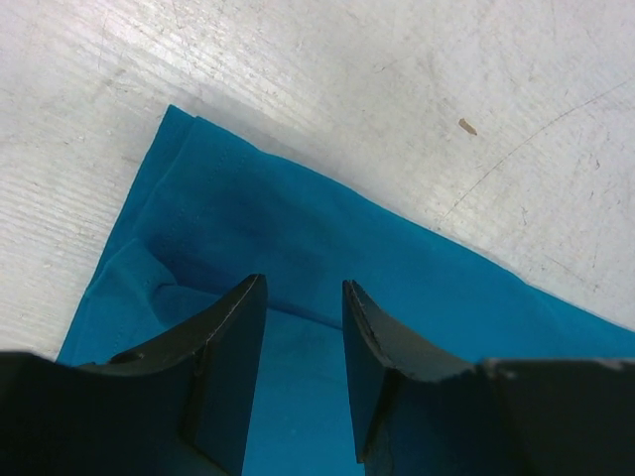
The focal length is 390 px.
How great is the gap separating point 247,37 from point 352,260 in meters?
0.106

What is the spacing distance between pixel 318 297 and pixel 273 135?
79mm

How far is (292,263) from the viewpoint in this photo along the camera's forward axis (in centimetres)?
18.1

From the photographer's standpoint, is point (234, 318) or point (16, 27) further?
point (16, 27)

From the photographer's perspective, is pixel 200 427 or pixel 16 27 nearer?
pixel 200 427

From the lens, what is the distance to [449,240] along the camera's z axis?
0.201 meters

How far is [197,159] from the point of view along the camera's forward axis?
0.154 metres

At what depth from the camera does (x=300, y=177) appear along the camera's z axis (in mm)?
166

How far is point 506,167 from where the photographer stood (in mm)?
202

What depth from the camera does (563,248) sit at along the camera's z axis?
0.749ft

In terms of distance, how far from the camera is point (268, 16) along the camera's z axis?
0.499 feet

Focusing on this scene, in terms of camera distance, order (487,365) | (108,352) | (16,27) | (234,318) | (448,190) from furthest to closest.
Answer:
(448,190) → (108,352) → (16,27) → (234,318) → (487,365)

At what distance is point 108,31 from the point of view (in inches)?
5.49

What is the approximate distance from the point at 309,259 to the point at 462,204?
3.38 inches

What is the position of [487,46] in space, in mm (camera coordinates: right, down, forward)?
(80, -92, 180)

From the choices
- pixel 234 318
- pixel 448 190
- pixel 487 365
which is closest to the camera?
pixel 487 365

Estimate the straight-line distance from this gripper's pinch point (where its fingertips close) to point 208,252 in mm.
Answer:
47

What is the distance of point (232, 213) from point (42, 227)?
74 millimetres

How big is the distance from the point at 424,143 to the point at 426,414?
15.7cm

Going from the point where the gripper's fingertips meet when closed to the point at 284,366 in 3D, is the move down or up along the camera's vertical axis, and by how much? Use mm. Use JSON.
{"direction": "down", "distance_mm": 45}

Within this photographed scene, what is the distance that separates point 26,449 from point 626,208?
0.295 meters

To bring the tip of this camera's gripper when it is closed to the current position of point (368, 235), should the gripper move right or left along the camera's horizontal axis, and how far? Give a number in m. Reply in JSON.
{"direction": "right", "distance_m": 0.030}

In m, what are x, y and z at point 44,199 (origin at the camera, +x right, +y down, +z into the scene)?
(-0.105, -0.016, 0.149)

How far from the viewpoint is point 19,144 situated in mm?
142

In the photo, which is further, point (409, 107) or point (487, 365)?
point (409, 107)

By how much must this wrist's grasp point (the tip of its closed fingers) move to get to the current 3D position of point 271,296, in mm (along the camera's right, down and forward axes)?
(-16, 8, 35)

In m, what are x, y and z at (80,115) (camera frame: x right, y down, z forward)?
(-0.088, -0.048, 0.144)
